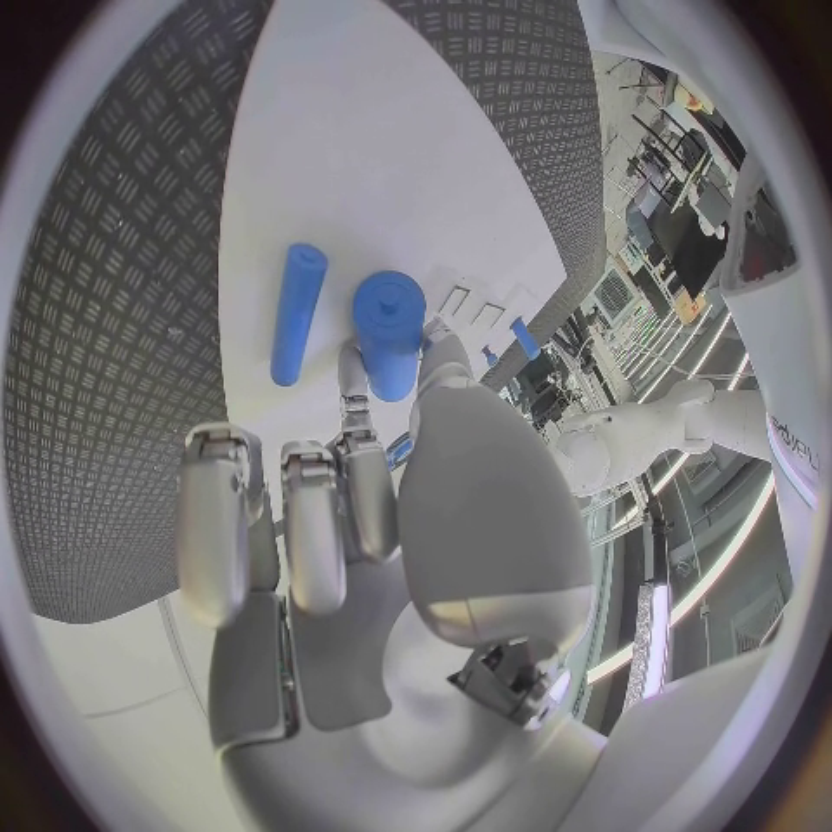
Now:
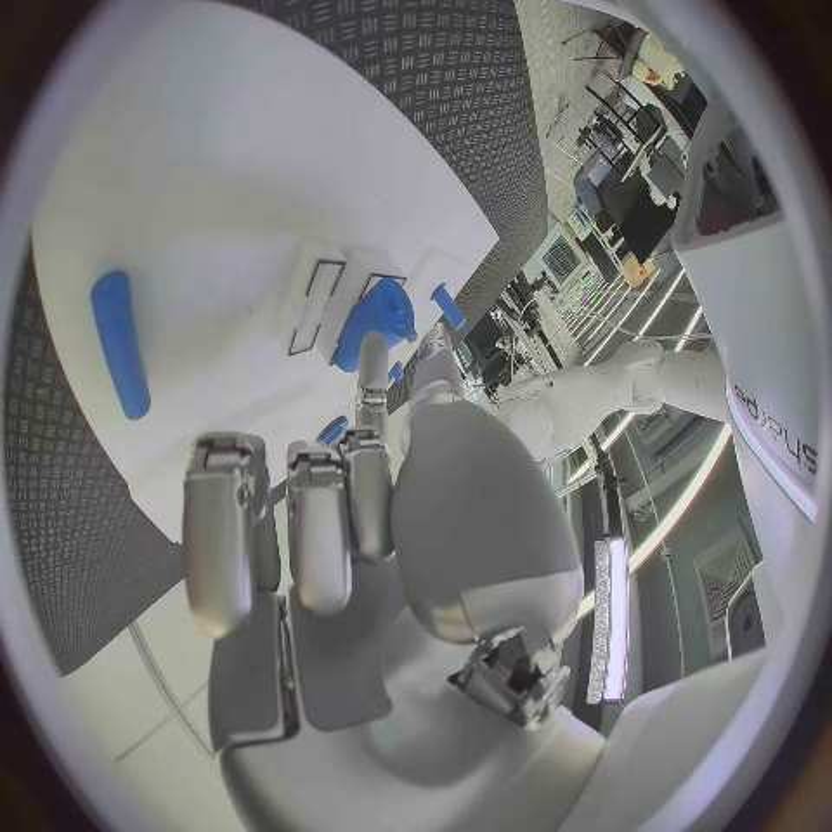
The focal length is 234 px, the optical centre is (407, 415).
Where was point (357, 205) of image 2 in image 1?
[480, 242]
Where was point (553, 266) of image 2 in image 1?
[605, 300]
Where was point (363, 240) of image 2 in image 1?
[477, 271]
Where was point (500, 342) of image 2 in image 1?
[551, 376]
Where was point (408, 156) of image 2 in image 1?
[518, 206]
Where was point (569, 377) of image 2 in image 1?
[626, 412]
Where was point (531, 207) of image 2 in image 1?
[595, 246]
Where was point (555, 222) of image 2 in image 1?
[608, 256]
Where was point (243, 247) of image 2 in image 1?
[400, 258]
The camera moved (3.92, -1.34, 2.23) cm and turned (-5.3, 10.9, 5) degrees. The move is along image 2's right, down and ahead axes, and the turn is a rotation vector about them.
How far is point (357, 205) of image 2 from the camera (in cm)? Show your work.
In image 1: (480, 242)
Lens distortion: too large to triangulate
Depth by eye: about 10.0 cm
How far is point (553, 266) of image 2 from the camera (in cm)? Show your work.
In image 1: (605, 300)
Lens distortion: too large to triangulate
Depth by eye: about 216.1 cm
